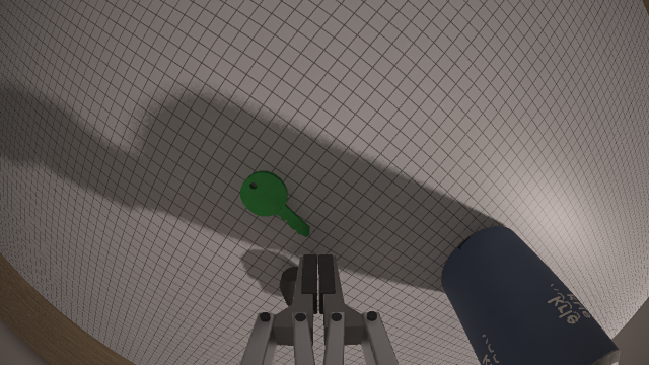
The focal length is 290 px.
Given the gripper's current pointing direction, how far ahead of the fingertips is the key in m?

It's 0.012 m.

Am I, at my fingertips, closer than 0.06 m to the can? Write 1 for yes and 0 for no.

0

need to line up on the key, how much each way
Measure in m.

0.025 m left and 0.036 m up in the gripper's own frame.

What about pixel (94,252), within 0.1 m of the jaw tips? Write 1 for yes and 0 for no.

0

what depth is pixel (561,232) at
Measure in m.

I'd say 0.177 m.

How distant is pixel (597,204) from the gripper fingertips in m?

About 0.247 m straight-line.

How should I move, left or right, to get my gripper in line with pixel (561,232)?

right

